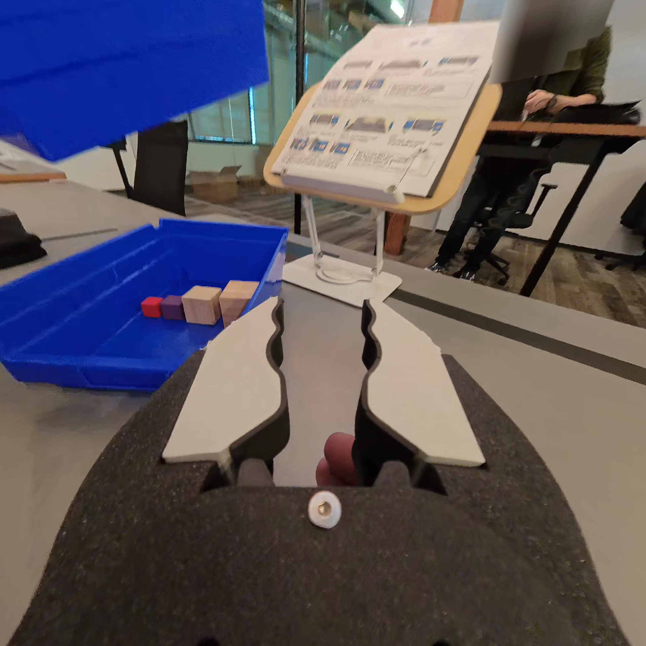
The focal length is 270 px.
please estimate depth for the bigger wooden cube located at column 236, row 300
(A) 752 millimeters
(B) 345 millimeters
B
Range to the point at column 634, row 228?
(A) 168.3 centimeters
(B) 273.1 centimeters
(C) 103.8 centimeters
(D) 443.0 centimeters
B
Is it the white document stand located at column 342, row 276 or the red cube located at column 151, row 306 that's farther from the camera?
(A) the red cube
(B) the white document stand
B
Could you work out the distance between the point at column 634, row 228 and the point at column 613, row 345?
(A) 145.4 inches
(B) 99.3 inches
A
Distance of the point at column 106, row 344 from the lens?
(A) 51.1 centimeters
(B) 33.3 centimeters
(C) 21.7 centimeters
B
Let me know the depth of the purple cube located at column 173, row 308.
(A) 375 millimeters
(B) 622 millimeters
A
